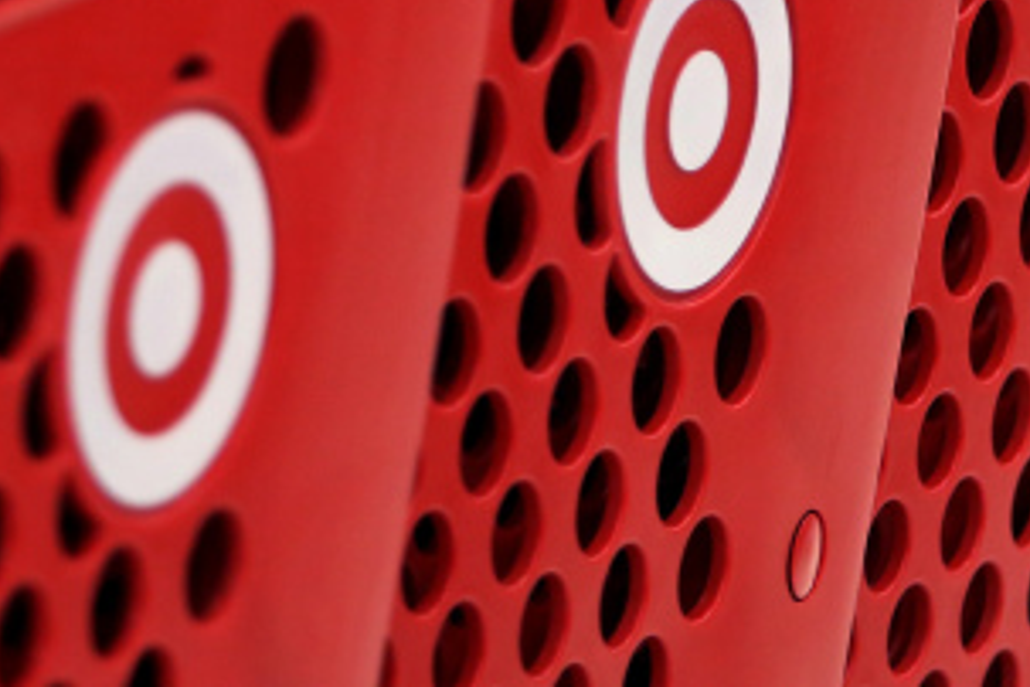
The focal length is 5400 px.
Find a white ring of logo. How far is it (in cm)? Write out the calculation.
Location: (243, 307)
Edge pixels: (134, 505), (205, 113)
Size in the image = √((205 − 134)² + (505 − 113)²) = 398 px
Real size ≈ 9.8 cm
Distance = focal length × real size / size in the image = 5400 × 9.8 / 398 = 133.0 cm
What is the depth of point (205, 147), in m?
1.331
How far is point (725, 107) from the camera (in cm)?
149.9
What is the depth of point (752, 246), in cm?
152.0
